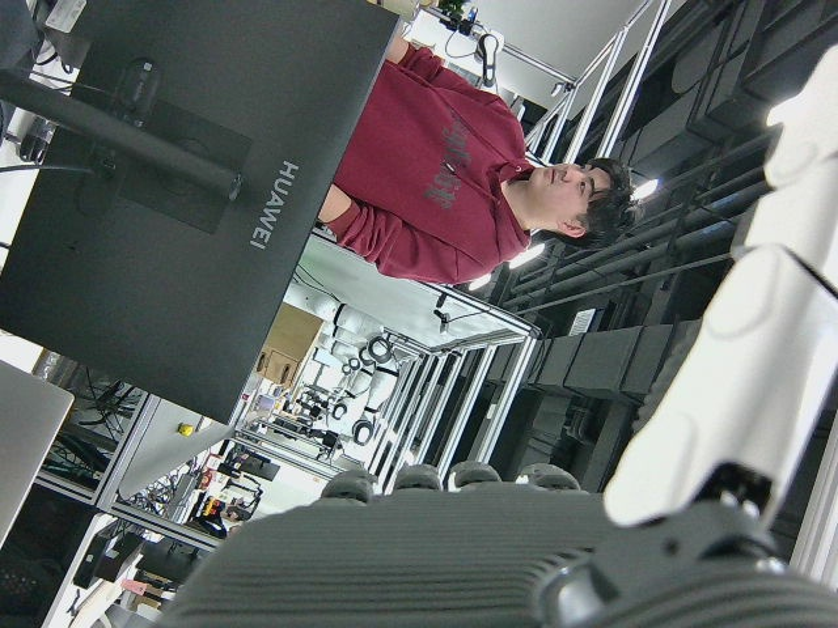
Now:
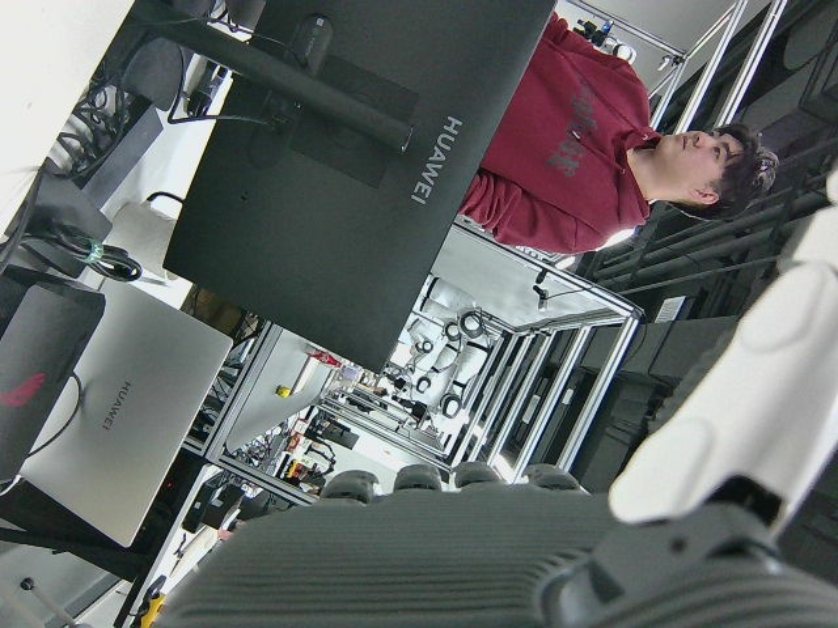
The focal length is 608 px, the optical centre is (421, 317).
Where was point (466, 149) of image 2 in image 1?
[306, 193]
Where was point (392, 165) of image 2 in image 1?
[227, 211]
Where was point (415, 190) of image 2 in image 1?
[254, 235]
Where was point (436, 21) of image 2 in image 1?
[268, 66]
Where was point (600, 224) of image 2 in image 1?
[480, 254]
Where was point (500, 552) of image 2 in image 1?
on the gripper
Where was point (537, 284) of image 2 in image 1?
[438, 308]
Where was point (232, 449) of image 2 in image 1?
[127, 495]
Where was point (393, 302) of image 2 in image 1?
[237, 350]
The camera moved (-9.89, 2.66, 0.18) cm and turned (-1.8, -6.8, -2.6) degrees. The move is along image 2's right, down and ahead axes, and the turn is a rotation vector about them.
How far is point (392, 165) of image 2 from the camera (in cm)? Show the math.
In image 1: (227, 211)
Lens distortion: small
Corrected for the turn = (227, 211) rotated by (1.8, 6.8, 2.6) degrees = (308, 188)
Disparity in x = 308 − 392 = -84 px
Pixels from centre = 308 − 421 = -113 px
Depth = (focal length × move right − pixels from centre × move ahead) / disparity = (608 × (-9.89) − (-113) × 0.18) / (-84) = (-6013.12 − (-20.34)) / (-84) = -5992.78 / (-84) = 71.3 cm
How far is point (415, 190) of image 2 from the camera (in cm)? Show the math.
In image 1: (254, 235)
Lens distortion: small
Corrected for the turn = (254, 235) rotated by (1.8, 6.8, 2.6) degrees = (333, 212)
Disparity in x = 333 − 415 = -82 px
Pixels from centre = 333 − 421 = -88 px
Depth = (focal length × move right − pixels from centre × move ahead) / disparity = (608 × (-9.89) − (-88) × 0.18) / (-82) = (-6013.12 − (-15.84)) / (-82) = -5997.28 / (-82) = 73.1 cm
